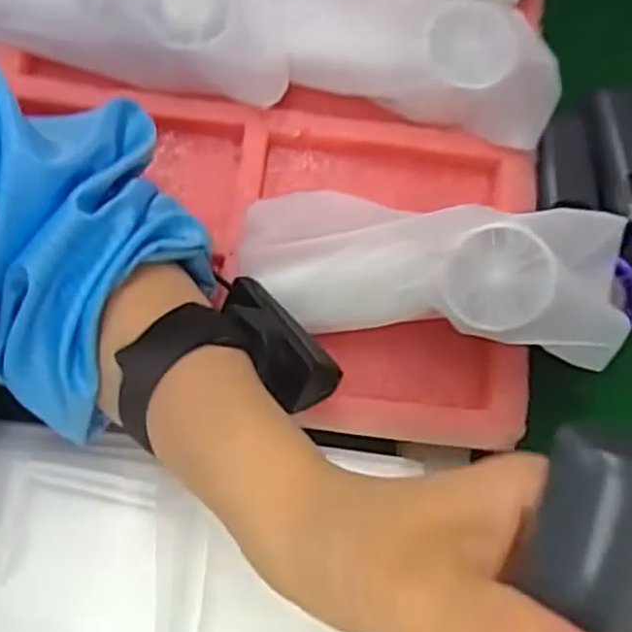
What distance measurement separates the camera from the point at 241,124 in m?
0.42

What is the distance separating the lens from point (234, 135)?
0.42 metres

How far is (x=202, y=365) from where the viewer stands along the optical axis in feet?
0.95

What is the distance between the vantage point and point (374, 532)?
8.60 inches

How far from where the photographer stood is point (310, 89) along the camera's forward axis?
0.41 metres

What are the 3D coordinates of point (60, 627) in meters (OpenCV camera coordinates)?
(-0.124, 0.150, 0.347)

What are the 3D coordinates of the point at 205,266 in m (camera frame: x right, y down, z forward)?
(-0.055, -0.025, 0.349)

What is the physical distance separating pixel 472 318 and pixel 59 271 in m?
0.20

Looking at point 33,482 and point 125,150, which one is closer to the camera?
point 125,150

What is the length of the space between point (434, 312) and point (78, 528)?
0.21m

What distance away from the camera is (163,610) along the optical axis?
1.173ft

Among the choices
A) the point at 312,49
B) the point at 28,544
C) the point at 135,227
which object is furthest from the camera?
the point at 312,49

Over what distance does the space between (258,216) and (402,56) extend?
4.77 inches

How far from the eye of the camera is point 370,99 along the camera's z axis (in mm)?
412

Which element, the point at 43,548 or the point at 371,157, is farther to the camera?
the point at 371,157

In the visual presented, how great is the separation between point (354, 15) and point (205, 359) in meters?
0.23

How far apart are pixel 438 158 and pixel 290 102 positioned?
95mm

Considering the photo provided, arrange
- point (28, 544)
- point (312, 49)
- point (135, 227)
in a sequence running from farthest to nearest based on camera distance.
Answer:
point (312, 49) → point (28, 544) → point (135, 227)

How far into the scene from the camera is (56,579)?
352 millimetres

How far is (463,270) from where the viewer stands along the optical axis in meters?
0.35

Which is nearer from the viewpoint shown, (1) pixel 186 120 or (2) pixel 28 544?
(2) pixel 28 544

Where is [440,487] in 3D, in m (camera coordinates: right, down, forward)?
(0.037, 0.051, 0.223)

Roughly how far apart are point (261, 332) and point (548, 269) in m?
0.14
